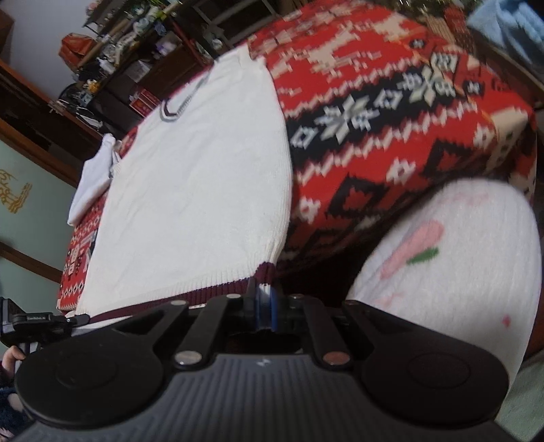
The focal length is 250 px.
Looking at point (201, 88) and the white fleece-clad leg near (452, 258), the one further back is point (201, 88).
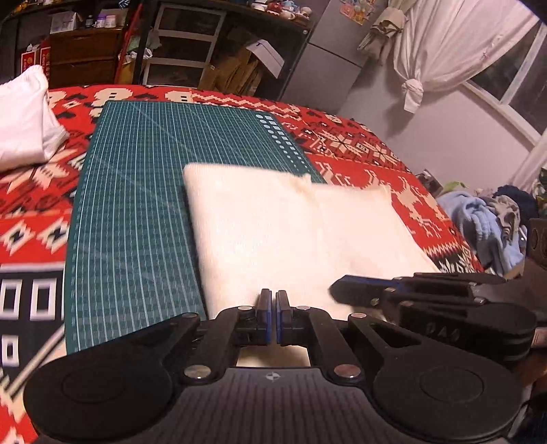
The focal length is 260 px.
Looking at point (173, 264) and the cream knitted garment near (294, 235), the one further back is the cream knitted garment near (294, 235).
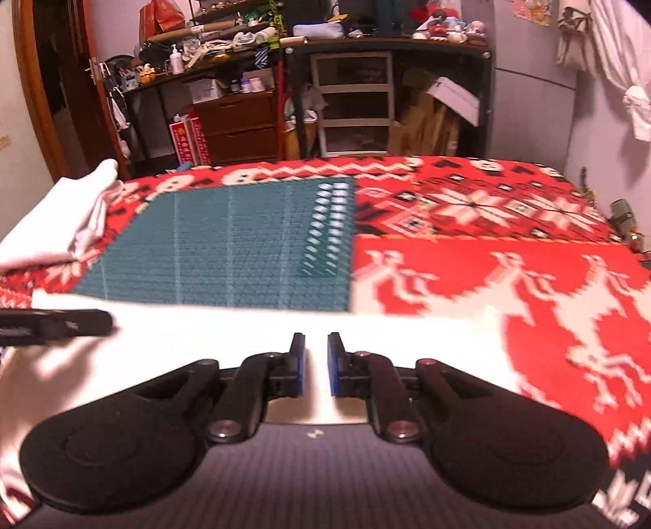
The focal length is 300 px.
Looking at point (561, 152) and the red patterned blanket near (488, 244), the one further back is point (561, 152).
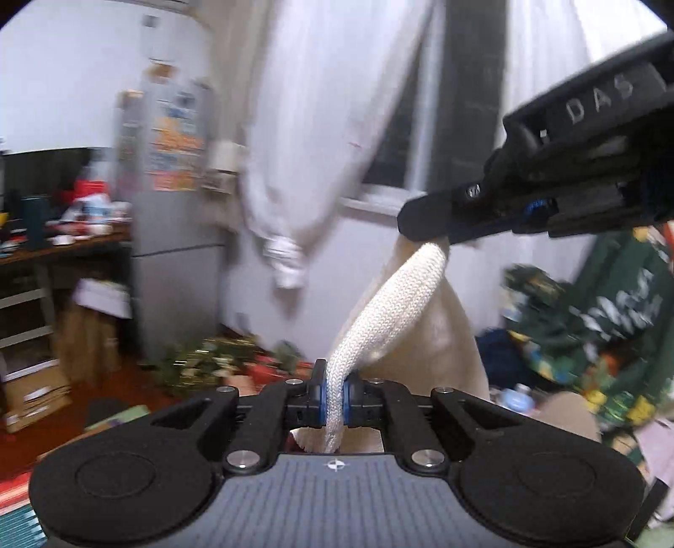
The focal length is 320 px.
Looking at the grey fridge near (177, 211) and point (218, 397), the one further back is the grey fridge near (177, 211).
